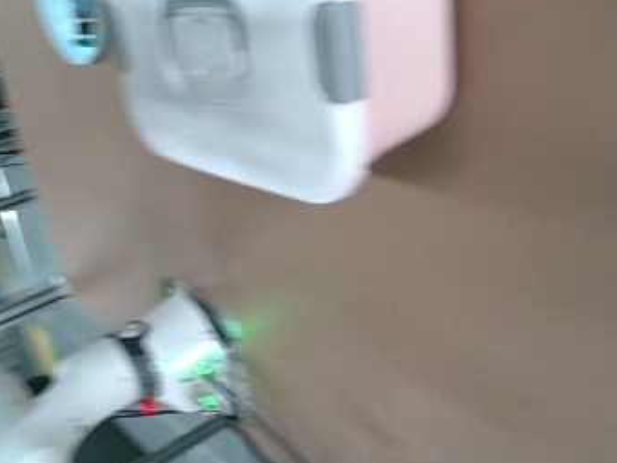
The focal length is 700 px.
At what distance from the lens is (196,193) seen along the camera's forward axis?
3.272 ft

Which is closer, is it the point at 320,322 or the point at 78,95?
the point at 320,322

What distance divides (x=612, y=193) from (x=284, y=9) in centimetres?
27.2

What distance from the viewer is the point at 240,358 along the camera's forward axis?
1075mm

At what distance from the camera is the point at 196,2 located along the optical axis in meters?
0.568

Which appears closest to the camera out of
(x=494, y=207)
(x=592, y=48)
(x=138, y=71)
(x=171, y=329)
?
(x=592, y=48)

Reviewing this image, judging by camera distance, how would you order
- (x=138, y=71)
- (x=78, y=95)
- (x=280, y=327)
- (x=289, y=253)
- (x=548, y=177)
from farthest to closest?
(x=78, y=95) → (x=280, y=327) → (x=289, y=253) → (x=138, y=71) → (x=548, y=177)

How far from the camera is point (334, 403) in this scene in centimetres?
91.2

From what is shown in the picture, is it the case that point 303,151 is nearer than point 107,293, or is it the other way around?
point 303,151

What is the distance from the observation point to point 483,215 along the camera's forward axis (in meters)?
0.626

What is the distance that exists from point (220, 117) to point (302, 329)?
1.274ft

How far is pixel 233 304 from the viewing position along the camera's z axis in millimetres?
1028

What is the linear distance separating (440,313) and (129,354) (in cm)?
54.4

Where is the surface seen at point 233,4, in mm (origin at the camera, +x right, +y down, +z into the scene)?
(-57, -169, 532)

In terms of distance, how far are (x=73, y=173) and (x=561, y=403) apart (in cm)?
101.4

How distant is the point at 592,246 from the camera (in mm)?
556

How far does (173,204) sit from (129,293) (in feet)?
1.127

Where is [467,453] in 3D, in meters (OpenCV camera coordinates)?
(0.168, 0.237, 0.748)

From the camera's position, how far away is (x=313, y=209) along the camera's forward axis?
806mm

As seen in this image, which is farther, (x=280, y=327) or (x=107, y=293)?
(x=107, y=293)

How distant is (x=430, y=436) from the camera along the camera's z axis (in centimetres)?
78.4

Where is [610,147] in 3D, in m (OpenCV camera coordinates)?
(0.214, -0.059, 0.519)

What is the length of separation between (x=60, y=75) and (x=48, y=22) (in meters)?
0.090
